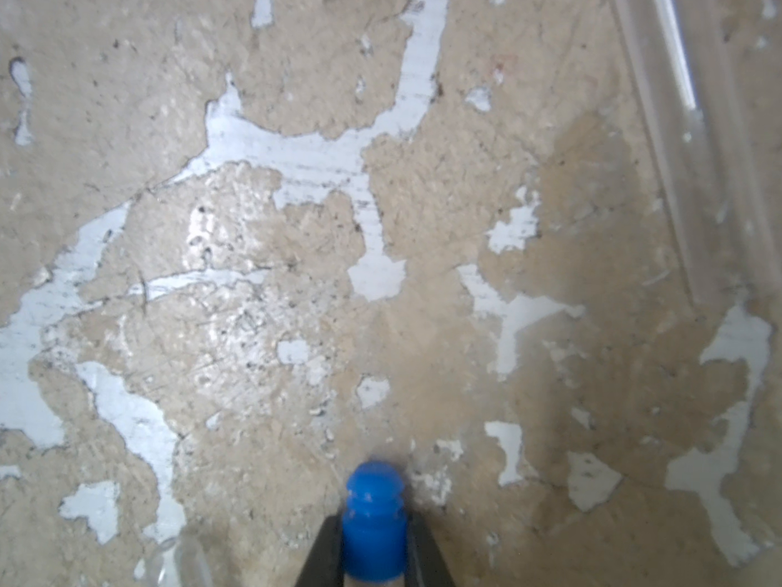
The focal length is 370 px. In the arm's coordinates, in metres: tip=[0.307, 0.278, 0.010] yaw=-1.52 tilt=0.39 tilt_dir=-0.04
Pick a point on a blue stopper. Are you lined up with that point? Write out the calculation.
Blue stopper: pixel (374, 516)
Where the gripper would land: (372, 537)
Error right in the image ≈ 0.001 m
Error up in the image ≈ 0.011 m
Image right, in the arm's axes = (cos(yaw), sin(yaw)) = (cos(-1.52), sin(-1.52)) = (0.051, -0.999)
Image up, in the arm's axes = (-sin(yaw), cos(yaw)) = (0.999, 0.051)
Move = error right × image right + error up × image up = 0.001 × (0.051, -0.999) + 0.011 × (0.999, 0.051) = (0.011, 0.000) m
Goal = tip + move = (0.307, 0.278) + (0.011, 0.000) = (0.318, 0.278) m
Distance to move = √(0.011² + 0.000²) = 0.011 m
Lined up (within 0.02 m)? 0.011 < 0.02, so yes
